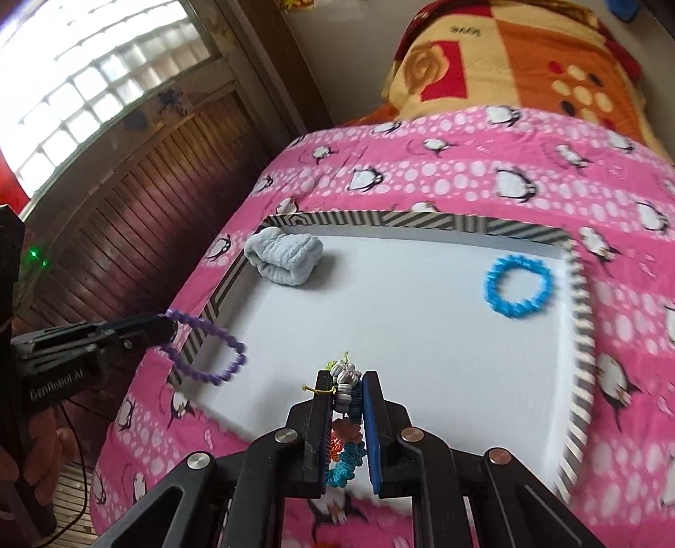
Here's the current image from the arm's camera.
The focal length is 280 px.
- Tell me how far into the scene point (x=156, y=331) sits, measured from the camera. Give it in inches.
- approx. 6.2 in
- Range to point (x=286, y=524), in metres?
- approx. 0.144 m
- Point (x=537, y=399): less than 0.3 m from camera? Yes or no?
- yes
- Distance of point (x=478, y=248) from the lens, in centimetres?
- approx. 24.2 cm
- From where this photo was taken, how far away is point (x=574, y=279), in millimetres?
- approx. 163 mm
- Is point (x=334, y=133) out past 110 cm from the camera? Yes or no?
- no
